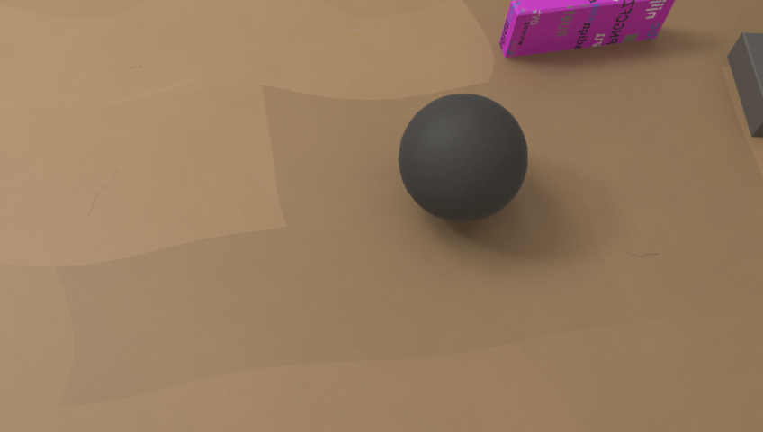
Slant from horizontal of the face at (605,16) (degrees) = 90
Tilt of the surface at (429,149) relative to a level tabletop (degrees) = 49
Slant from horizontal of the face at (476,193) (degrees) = 66
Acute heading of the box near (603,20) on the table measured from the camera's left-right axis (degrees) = 13
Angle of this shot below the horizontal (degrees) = 58
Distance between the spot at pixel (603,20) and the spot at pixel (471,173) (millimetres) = 102
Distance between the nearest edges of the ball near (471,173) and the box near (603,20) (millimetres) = 45
